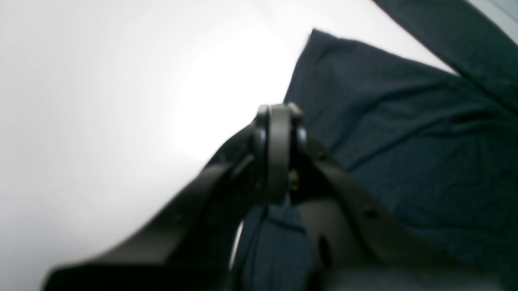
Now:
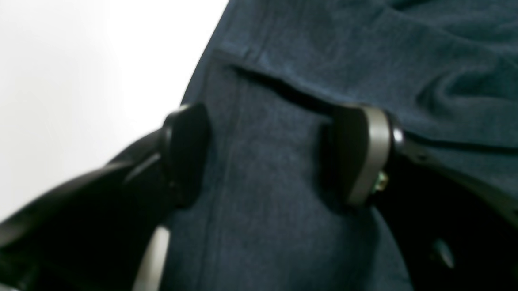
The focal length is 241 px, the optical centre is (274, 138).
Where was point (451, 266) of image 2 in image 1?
on the gripper
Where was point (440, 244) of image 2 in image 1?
on the gripper
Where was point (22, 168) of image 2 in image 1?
out of view
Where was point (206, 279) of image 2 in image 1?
out of view
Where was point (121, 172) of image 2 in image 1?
on the gripper
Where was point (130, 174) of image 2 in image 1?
on the gripper
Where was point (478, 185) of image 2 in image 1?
on the gripper
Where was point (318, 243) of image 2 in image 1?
out of view
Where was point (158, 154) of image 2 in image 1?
on the gripper
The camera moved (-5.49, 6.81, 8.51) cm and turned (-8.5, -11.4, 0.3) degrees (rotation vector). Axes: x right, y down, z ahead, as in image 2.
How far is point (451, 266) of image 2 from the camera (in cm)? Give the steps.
Match in image 1: it moves with the camera, so can't triangulate
Depth: about 6.1 cm
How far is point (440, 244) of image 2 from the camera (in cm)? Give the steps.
Match in image 1: it moves with the camera, so can't triangulate
Depth: about 6.4 cm
